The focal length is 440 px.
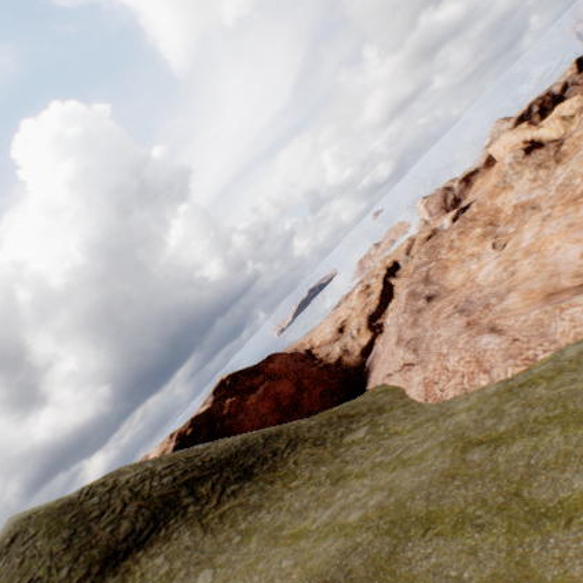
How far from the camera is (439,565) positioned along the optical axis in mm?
7869

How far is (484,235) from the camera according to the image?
35990 mm

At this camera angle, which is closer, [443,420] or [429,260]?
[443,420]

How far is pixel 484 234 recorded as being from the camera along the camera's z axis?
3627cm

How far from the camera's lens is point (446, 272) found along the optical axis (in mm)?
34964

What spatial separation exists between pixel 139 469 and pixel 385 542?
58.1 ft

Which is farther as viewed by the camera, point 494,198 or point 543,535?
point 494,198

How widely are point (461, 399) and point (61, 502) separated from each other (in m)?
19.9

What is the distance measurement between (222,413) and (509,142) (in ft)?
195

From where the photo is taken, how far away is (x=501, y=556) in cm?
714

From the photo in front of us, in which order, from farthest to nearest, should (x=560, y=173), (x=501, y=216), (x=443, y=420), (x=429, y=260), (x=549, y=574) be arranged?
1. (x=429, y=260)
2. (x=501, y=216)
3. (x=560, y=173)
4. (x=443, y=420)
5. (x=549, y=574)

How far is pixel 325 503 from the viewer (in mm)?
14747

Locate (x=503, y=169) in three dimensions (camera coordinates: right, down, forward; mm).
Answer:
(19977, -11506, 42031)

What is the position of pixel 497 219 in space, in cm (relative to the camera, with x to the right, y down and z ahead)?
(1717, -607, 3742)

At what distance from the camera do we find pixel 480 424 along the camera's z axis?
1268 centimetres

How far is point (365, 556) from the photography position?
9.31m

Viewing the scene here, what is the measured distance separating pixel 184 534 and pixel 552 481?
1420 centimetres

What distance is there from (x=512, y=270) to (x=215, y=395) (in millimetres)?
24731

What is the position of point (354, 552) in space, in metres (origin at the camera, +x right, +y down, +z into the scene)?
(1.33, 5.60, 9.65)

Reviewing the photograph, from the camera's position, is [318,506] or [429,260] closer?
[318,506]

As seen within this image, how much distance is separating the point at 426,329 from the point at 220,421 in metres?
17.9

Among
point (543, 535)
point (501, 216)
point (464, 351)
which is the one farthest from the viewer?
point (501, 216)

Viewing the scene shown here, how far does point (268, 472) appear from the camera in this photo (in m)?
20.1
